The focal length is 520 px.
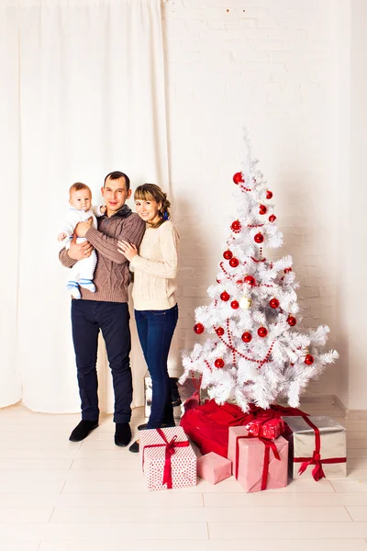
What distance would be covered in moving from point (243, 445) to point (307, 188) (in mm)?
1666

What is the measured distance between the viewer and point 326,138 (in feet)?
10.4

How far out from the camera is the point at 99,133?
3049mm

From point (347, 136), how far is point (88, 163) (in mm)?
1513

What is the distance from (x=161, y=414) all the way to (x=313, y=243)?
1.42 metres

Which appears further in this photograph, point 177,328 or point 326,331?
point 177,328

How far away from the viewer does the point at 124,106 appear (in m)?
3.04

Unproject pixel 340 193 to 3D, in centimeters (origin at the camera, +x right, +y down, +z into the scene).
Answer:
(94, -49, 309)

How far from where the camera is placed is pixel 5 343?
10.4ft

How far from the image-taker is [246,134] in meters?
2.68

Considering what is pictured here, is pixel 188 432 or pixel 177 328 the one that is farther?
pixel 177 328

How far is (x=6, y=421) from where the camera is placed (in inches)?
118

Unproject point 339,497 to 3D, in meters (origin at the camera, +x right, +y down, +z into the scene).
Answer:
(0.65, 0.92, 2.16)

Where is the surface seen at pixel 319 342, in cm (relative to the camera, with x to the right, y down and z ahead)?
(69, 34, 261)

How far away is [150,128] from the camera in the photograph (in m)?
3.02

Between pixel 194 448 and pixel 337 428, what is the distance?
724 millimetres

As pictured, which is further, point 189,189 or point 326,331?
point 189,189

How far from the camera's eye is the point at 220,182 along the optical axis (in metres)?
3.16

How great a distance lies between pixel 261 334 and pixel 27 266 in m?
1.49

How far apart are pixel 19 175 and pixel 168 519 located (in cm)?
211

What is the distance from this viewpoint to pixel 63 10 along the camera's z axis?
9.86 feet
